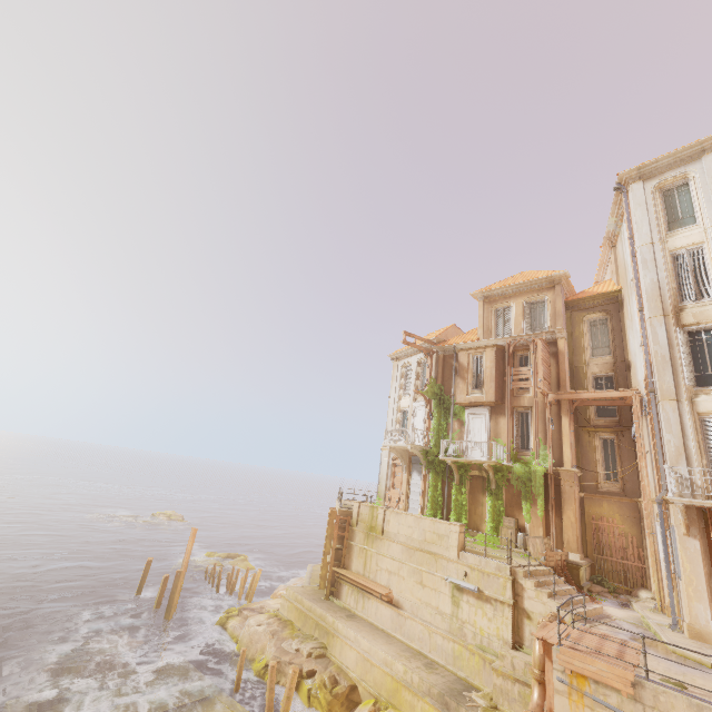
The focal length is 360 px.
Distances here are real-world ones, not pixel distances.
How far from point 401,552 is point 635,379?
15.8 meters

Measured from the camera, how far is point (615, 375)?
69.5 feet

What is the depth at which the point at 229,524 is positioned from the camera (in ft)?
209

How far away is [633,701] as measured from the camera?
29.3ft

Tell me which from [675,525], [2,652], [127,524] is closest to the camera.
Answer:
[675,525]

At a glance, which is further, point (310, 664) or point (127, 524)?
point (127, 524)

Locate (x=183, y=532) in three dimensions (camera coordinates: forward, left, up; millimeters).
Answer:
(50719, 24646, -25122)

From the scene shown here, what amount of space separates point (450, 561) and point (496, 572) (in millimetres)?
2373

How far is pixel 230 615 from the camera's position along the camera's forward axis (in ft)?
75.0

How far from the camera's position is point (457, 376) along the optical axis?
2548 centimetres

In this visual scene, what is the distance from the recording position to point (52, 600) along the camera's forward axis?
25.0 m

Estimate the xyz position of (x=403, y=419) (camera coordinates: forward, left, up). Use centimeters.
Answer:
(2991, -397, -537)

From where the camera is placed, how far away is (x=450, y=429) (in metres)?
25.1

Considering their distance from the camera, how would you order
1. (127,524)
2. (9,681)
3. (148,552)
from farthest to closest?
(127,524) → (148,552) → (9,681)

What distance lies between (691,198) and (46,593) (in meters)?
46.7

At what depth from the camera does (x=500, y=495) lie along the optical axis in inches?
834

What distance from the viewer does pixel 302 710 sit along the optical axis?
1603cm

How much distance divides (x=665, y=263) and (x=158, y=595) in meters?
35.0

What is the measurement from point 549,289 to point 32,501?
265ft

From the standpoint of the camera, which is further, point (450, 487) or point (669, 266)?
point (450, 487)

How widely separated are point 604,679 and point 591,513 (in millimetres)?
12127

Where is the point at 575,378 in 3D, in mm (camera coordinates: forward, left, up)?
(22531, -13906, -1443)

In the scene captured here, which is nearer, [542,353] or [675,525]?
[675,525]
